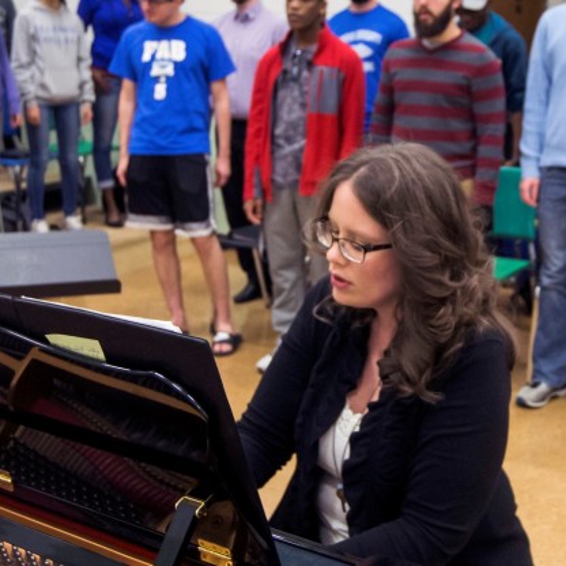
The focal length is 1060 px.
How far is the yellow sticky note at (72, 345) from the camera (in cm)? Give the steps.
Opposite edges: (45, 335), (104, 353)
True span: about 7.5 cm
Span in the image = sqrt((104 - 45)^2 + (353 - 335)^2) = 62 px
Distance = focal length * true span / span in the image = 1060 * 7.5 / 62 = 128.2 cm
